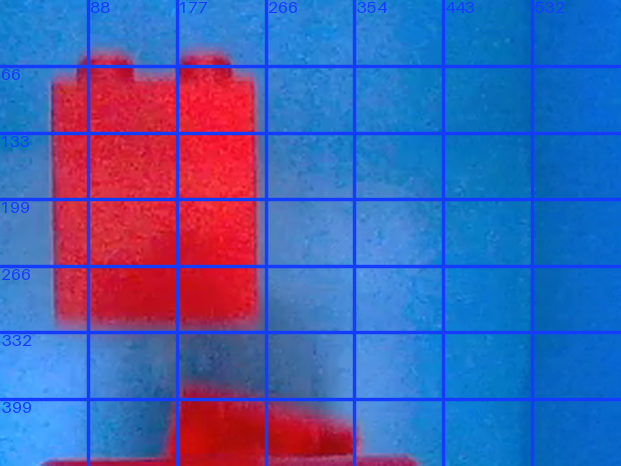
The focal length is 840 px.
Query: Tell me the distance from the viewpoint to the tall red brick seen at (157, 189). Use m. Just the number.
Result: 0.132
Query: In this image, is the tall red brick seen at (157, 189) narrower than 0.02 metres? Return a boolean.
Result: false
